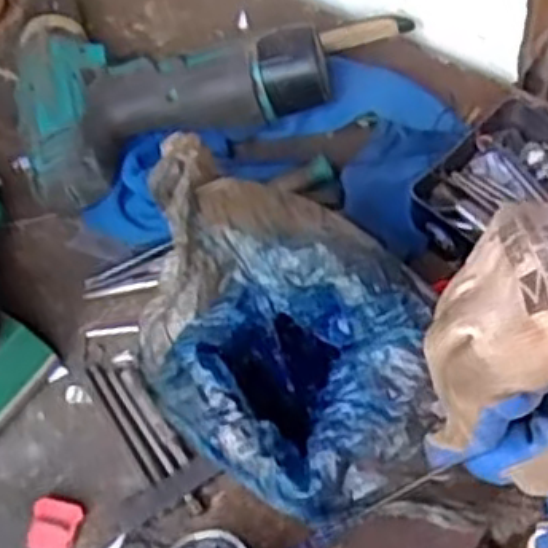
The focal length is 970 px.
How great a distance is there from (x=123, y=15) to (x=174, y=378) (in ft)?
1.209

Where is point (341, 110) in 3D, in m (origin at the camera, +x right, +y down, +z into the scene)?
(0.046, -0.111, 0.655)

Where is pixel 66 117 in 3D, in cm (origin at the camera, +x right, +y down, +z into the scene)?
(-13.2, -10.1, 63.5)

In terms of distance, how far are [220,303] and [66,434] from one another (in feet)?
0.482

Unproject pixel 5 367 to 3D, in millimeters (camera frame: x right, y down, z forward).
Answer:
(-145, 50, 557)

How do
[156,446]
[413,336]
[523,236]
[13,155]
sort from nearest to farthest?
[523,236] < [413,336] < [156,446] < [13,155]

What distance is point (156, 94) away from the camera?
25.40 inches

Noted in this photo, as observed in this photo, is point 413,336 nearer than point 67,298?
Yes

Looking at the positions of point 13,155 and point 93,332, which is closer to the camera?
point 93,332

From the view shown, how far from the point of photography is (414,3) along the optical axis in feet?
2.305

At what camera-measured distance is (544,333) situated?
31.4 cm

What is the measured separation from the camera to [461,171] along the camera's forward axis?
597 millimetres

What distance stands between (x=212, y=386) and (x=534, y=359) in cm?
18.6

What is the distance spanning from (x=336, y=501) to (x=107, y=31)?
43.0cm

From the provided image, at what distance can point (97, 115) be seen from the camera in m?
0.642

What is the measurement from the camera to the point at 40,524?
53.6 centimetres

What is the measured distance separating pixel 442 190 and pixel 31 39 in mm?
306

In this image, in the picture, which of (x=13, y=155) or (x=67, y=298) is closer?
(x=67, y=298)

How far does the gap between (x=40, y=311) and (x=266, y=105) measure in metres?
0.190

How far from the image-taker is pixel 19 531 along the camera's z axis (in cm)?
54.5

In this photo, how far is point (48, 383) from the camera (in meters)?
0.589

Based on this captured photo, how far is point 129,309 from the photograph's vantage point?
60.8cm

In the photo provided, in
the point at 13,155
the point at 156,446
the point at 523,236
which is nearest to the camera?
the point at 523,236
